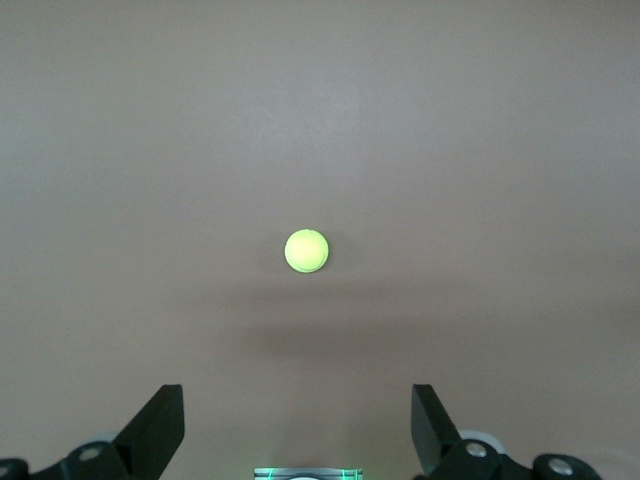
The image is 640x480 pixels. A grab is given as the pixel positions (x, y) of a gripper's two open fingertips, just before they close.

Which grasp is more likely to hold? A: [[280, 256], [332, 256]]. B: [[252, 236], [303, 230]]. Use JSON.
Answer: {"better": "A", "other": "finger_hits_object"}

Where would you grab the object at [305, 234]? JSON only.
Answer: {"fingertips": [[280, 241], [333, 257]]}

